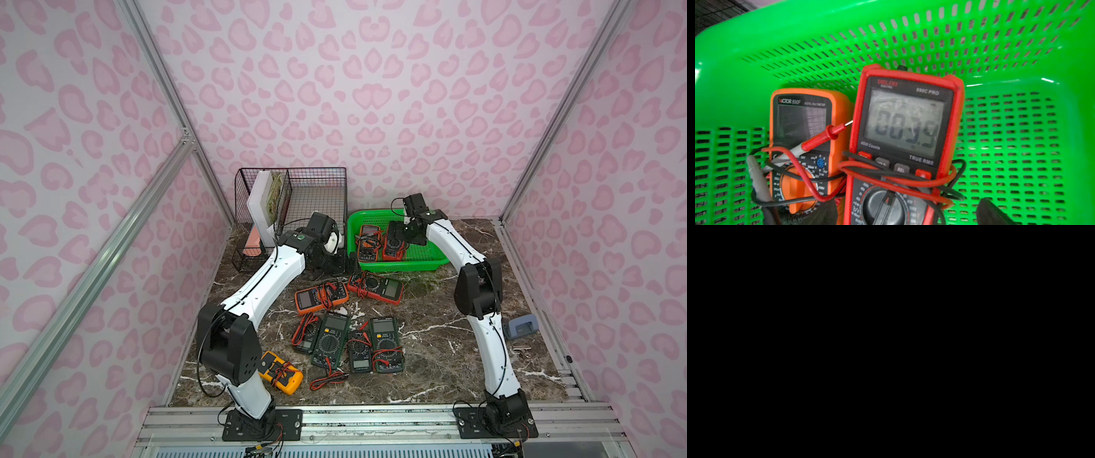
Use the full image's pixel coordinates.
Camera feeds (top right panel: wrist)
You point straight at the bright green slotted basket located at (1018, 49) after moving 83 millimetres right and 85 millimetres up.
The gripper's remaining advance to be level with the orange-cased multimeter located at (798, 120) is 67 millimetres.
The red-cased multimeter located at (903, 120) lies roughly 54 millimetres from the fingertips.
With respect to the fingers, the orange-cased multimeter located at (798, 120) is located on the left.
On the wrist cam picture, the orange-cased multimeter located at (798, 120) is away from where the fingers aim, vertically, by 27 millimetres up.
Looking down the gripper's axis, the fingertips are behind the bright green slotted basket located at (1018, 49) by 61 millimetres.
